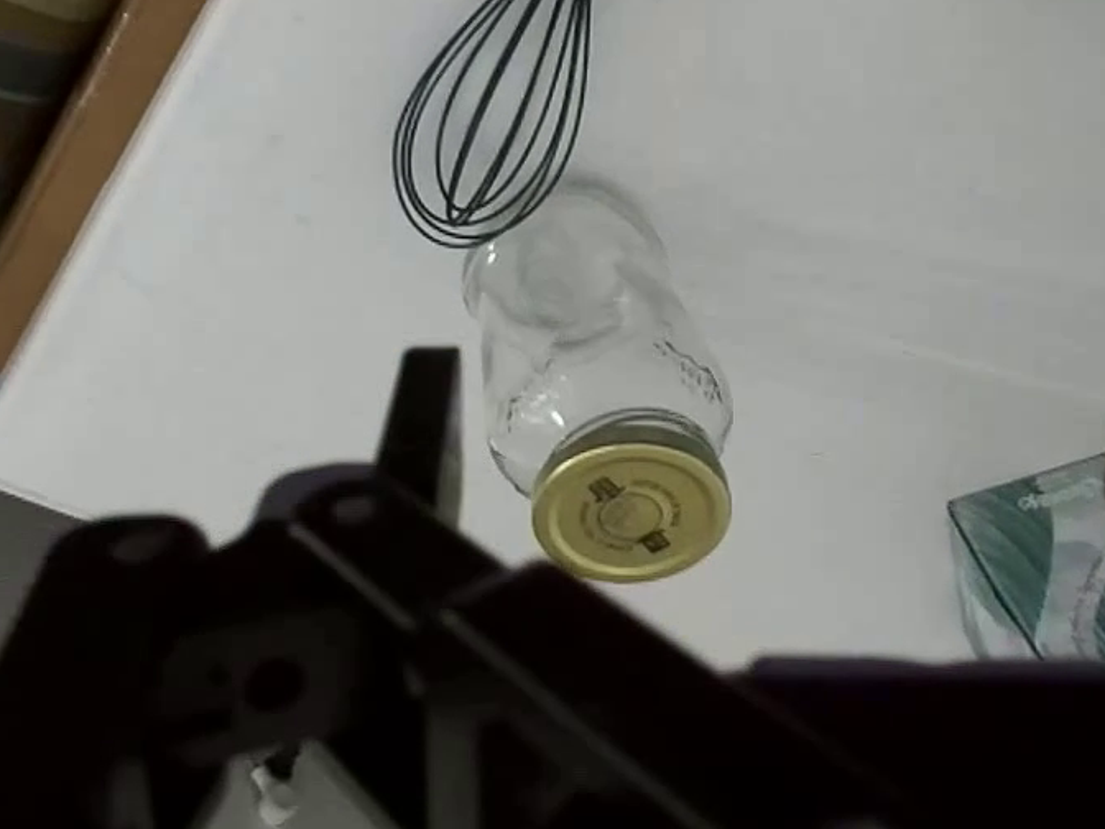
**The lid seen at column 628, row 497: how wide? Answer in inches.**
2.5

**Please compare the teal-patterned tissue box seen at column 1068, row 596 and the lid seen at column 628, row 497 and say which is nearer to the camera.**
lid

